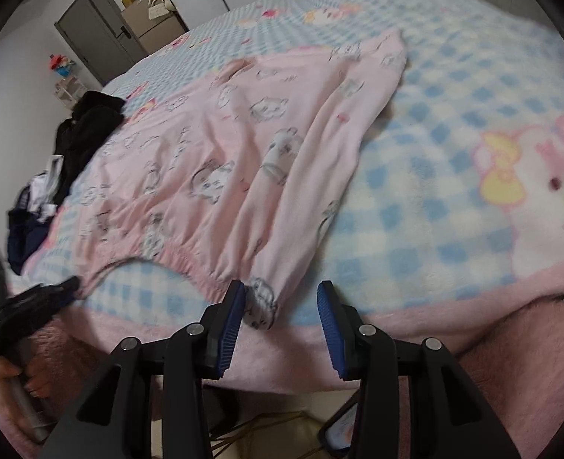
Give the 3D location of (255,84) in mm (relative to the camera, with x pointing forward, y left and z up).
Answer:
(242, 33, 181)

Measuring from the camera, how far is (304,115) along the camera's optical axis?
172mm

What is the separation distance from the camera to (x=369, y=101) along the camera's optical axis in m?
0.159

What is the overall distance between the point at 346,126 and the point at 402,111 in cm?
5.1

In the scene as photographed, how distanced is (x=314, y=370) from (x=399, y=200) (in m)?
0.103

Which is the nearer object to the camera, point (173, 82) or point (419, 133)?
point (419, 133)

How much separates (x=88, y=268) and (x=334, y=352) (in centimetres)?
27.3

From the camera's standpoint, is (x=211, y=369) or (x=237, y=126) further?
(x=237, y=126)

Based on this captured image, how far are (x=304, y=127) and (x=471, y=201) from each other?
130 millimetres

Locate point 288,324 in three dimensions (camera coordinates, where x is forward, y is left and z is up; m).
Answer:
(0.112, -0.004, -0.050)

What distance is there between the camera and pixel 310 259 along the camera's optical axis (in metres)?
0.120

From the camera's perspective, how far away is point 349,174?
135mm

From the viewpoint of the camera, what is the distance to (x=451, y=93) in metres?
0.116

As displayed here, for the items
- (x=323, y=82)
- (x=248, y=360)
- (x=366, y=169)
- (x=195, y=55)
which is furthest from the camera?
(x=195, y=55)

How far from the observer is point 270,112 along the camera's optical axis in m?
0.193

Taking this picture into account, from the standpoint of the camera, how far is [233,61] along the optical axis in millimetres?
321

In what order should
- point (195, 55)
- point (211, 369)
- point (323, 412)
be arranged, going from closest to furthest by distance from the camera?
point (211, 369) → point (323, 412) → point (195, 55)

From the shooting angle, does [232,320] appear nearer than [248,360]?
Yes

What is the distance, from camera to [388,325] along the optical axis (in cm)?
9.4

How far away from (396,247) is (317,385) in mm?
83

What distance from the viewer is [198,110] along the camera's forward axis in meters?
0.254

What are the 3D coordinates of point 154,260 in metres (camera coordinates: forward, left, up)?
(0.154, 0.098, -0.024)

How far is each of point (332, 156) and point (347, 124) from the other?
3.5 centimetres
